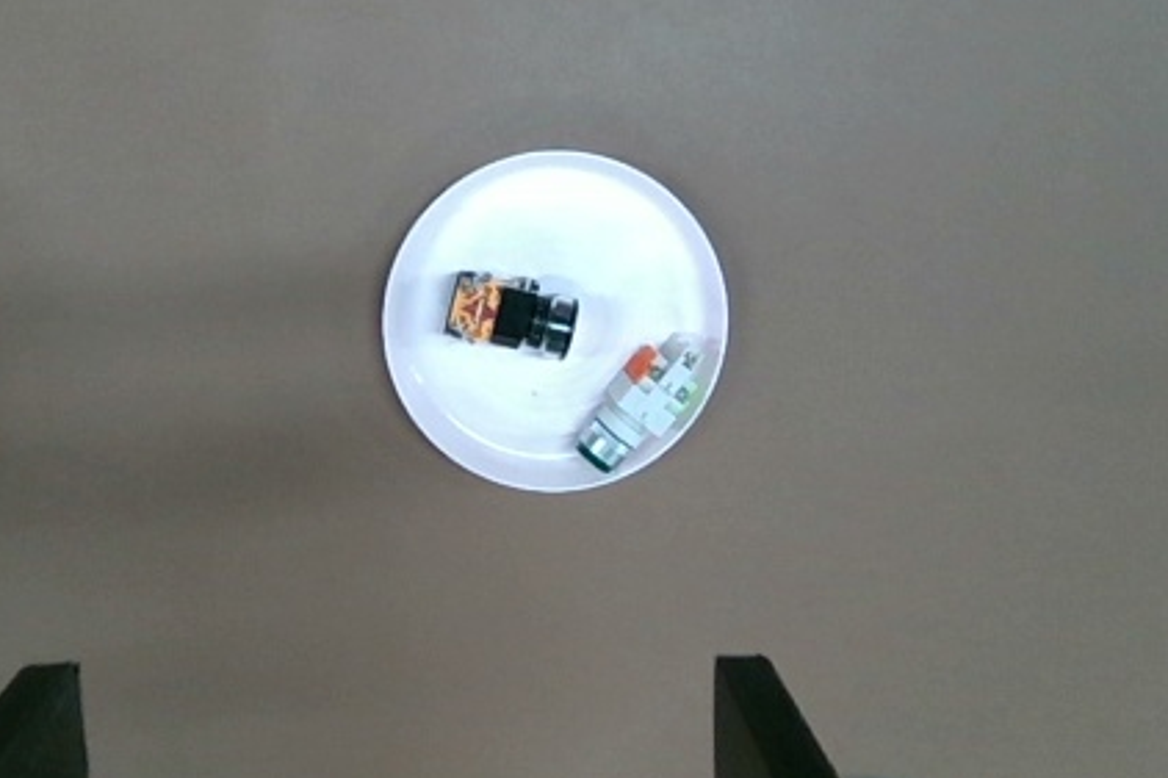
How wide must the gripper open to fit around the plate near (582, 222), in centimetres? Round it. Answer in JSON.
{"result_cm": 18}
